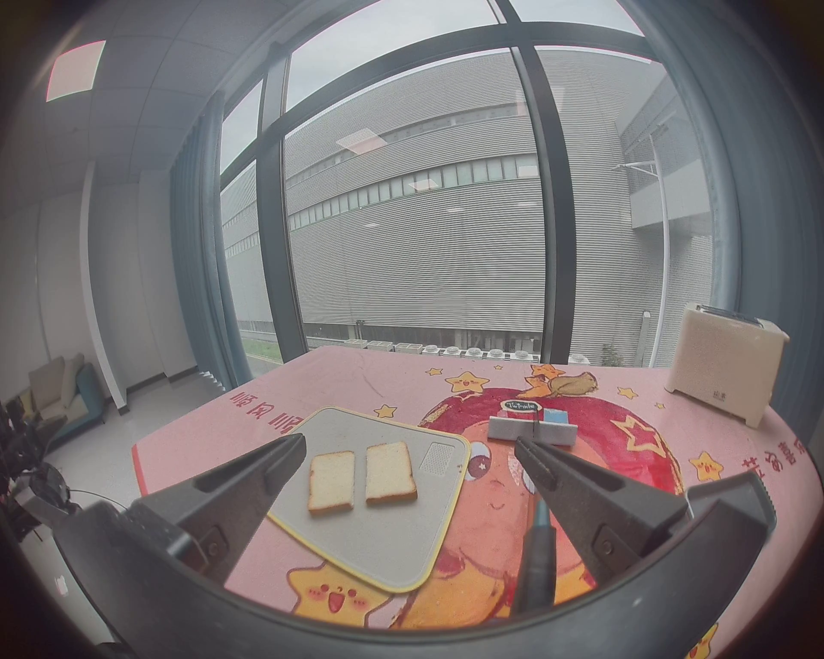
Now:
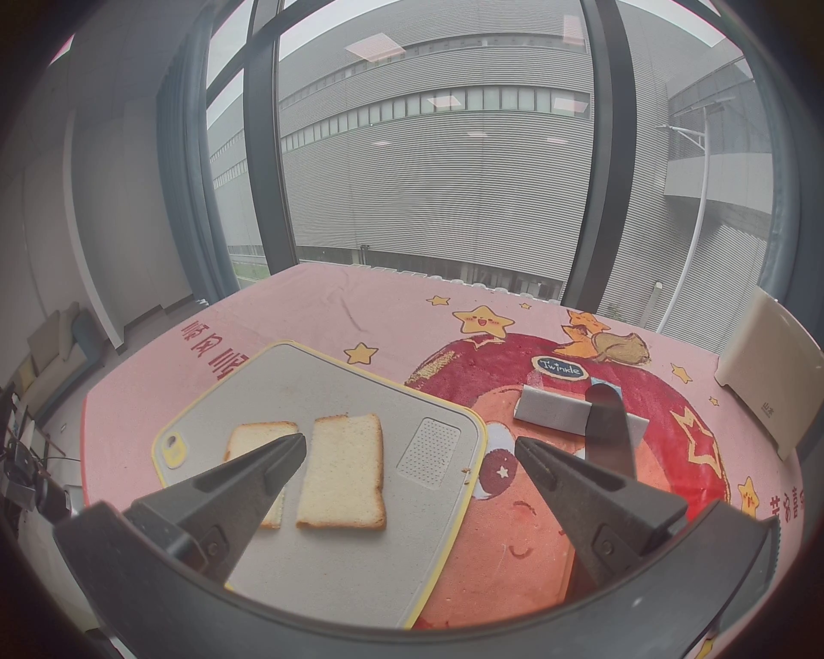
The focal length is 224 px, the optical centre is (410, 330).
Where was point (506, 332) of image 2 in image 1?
[483, 388]
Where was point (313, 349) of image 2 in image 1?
[352, 410]
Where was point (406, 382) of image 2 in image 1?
[418, 425]
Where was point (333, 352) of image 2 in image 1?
[366, 411]
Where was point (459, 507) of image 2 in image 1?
[457, 484]
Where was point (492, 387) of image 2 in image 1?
[473, 422]
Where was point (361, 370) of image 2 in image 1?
[388, 420]
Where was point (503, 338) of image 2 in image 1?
[481, 392]
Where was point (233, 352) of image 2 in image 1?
[287, 415]
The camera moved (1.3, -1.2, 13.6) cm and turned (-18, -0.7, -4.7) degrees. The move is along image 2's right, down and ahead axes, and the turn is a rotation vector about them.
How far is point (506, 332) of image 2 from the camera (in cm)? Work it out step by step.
In image 1: (483, 388)
Lens distortion: small
With the camera's turn undone = (483, 388) rotated by (18, 0.7, 4.7) degrees = (481, 322)
Parallax in x = 481 - 506 = -25 px
Pixels from centre = 481 - 410 = 71 px
Depth = (focal length * move right - pixels from centre * move ahead) / parallax = (224 * 1.3 - 71 * 13.6) / (-25) = (291.2 - 965.6) / (-25) = -674.4 / (-25) = 27.0 cm
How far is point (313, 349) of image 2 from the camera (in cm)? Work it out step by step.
In image 1: (352, 410)
Lens distortion: small
With the camera's turn undone = (352, 410) rotated by (18, 0.7, 4.7) degrees = (355, 332)
Parallax in x = 355 - 313 = 42 px
Pixels from centre = 355 - 410 = -55 px
Depth = (focal length * move right - pixels from centre * move ahead) / parallax = (224 * 1.3 - (-55) * 13.6) / 42 = (291.2 - (-748)) / 42 = 1039.2 / 42 = 24.7 cm
